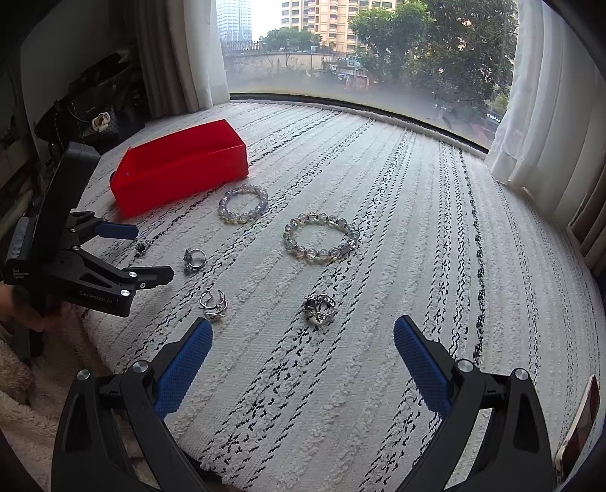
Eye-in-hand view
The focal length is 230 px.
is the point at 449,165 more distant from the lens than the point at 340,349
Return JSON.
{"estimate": true}

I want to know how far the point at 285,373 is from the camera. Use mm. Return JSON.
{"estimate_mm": 152}

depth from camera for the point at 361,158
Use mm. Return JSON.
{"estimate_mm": 378}

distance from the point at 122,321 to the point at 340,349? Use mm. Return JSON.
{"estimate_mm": 199}

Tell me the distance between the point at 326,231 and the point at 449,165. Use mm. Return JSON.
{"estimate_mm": 361}

